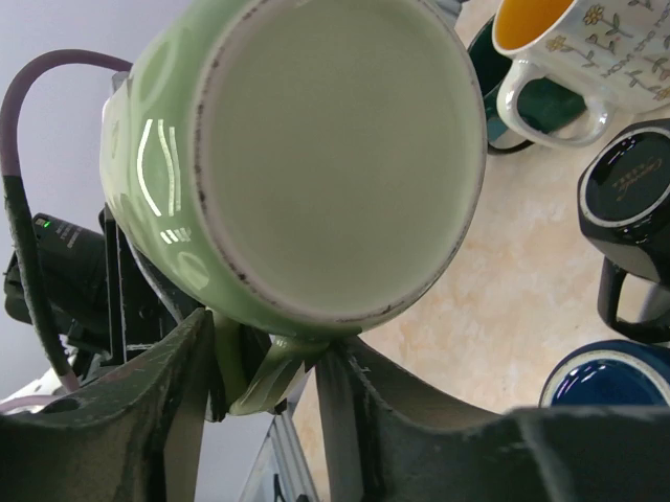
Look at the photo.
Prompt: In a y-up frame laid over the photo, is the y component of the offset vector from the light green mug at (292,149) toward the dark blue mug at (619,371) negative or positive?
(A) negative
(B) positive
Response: A

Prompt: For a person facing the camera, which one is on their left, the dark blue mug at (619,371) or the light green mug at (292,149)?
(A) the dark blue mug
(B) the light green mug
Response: A

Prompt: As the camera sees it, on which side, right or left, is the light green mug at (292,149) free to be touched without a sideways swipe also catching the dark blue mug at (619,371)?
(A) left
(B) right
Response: A

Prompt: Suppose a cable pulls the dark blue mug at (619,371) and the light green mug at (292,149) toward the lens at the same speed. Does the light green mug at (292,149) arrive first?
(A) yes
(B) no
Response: A

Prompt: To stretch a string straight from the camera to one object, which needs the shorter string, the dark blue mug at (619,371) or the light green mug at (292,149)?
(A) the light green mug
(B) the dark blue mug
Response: A

